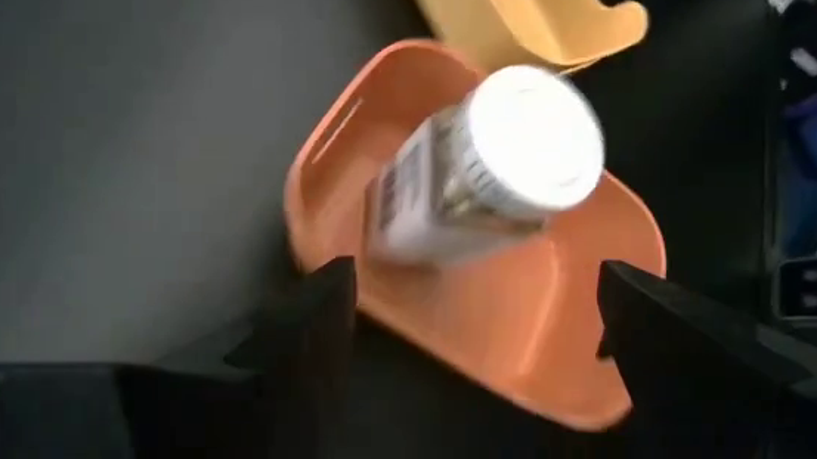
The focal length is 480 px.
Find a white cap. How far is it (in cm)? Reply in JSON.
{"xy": [528, 133], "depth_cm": 12.9}
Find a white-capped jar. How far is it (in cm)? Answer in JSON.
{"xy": [495, 166], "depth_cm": 12.2}
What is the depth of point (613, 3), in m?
0.374
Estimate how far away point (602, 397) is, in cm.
20.6
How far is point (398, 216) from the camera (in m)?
0.174
